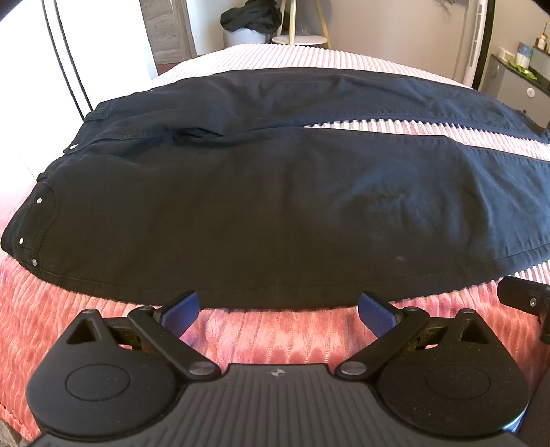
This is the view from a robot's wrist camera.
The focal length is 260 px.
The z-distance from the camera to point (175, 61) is 2215 mm.
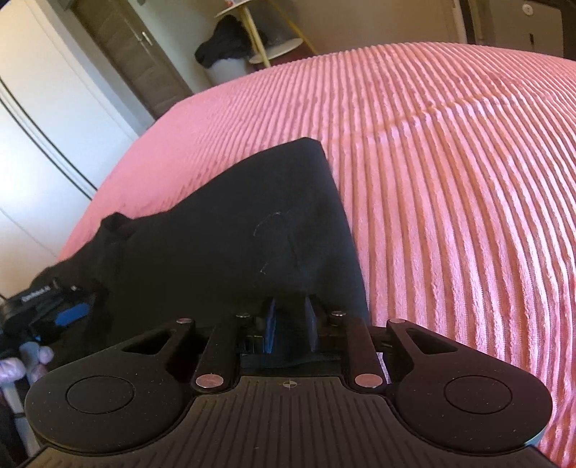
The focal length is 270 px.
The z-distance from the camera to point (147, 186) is 445 mm.
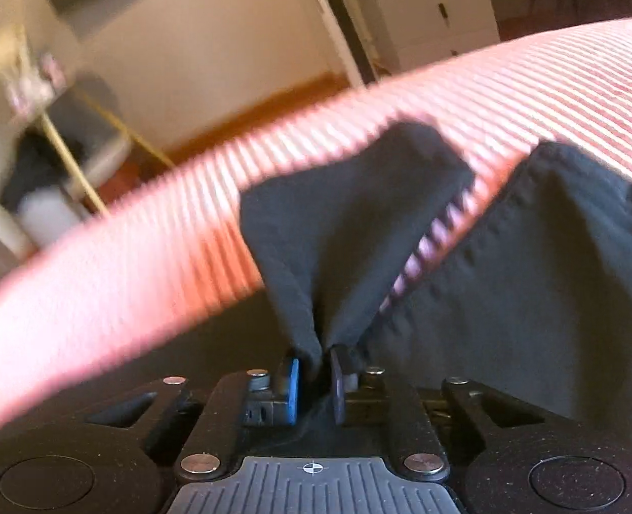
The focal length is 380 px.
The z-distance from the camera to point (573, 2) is 906 mm.
